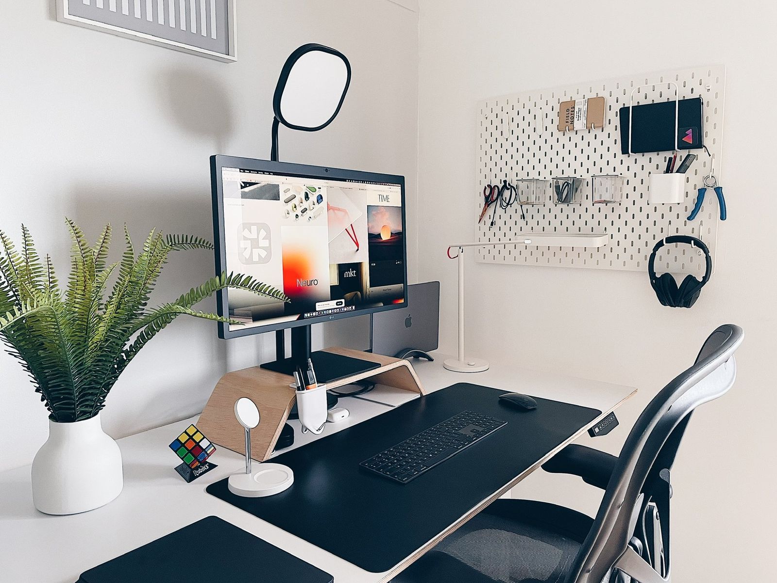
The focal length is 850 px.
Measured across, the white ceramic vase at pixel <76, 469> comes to 0.17 m.
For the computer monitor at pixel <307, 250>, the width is 0.62 m.
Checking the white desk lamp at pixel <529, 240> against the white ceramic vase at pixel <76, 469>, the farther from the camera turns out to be the white desk lamp.
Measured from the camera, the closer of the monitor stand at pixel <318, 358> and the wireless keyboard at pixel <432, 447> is the wireless keyboard.
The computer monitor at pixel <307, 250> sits 2.01 m from the camera.
